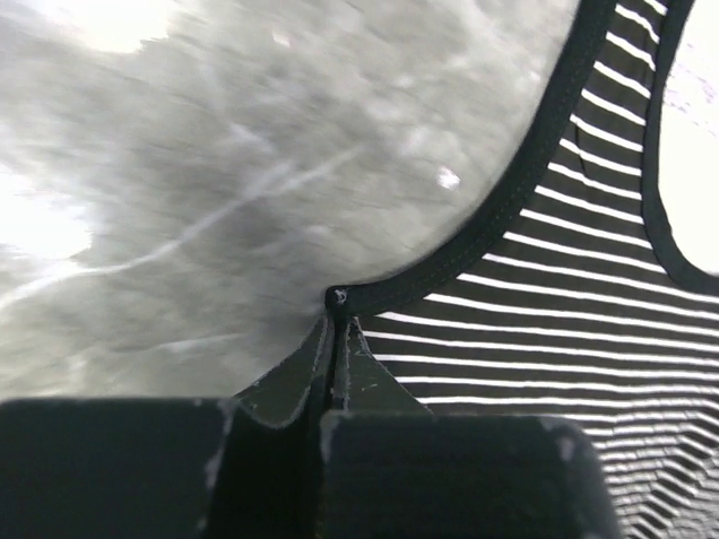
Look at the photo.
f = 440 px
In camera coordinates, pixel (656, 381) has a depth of 0.245 metres.
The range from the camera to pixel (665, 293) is 0.220 metres.
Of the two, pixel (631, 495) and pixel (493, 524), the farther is pixel (631, 495).
